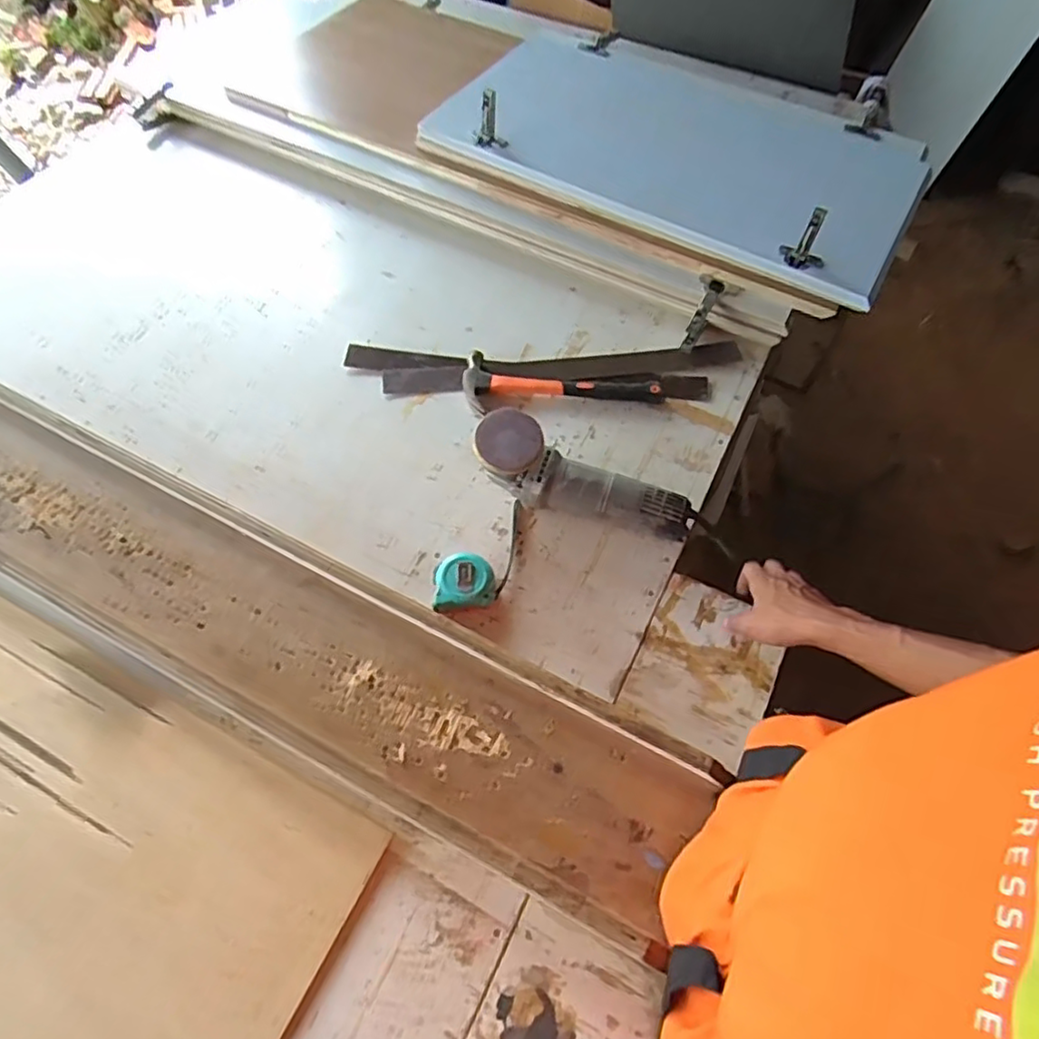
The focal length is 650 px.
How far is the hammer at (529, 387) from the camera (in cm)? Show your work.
Edge pixels: (466, 366), (664, 399)
Real span parallel to the image plane ≈ 27.1 cm
Span in pixels = √((664 − 466)² + (399 − 366)²) = 201 px
Distance = focal length × real span ÷ span in pixels = 650 × 27.1 ÷ 201 = 87.6 cm
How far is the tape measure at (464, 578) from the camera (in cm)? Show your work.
Edge pixels: (433, 582), (496, 582)
Real span parallel to the image plane ≈ 7.1 cm
Span in pixels = 496 − 433 = 63 px
Distance = focal length × real span ÷ span in pixels = 650 × 7.1 ÷ 63 = 73.3 cm
